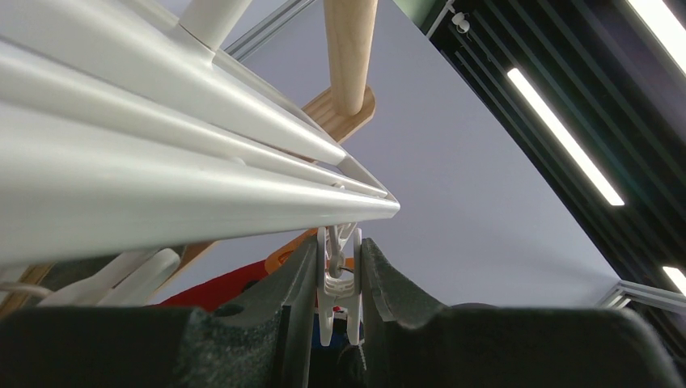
Input: Determine the distance from the point at (528, 280) to the point at (592, 133).
(a) 80 inches
(b) 43 inches
(c) 12 inches
(d) 23 inches
Output: a
Input: The point at (496, 35): more than 53 inches from the lens or not?
(a) Yes
(b) No
Output: a
Input: quick q: the point at (268, 65) farther from cam than the point at (557, 135)?
(a) No
(b) Yes
Output: a
Input: I want the depth gap: how far behind the point at (391, 294) is the point at (592, 133)?
(a) 158 inches
(b) 49 inches
(c) 88 inches
Output: c
Input: Compute the norm of the vector from the point at (496, 35) to the point at (124, 343).
(a) 116 inches
(b) 24 inches
(c) 69 inches
(d) 41 inches
Output: a
Input: Which one is more in the foreground, the point at (124, 343) or the point at (528, 280)?
(a) the point at (124, 343)
(b) the point at (528, 280)
Output: a
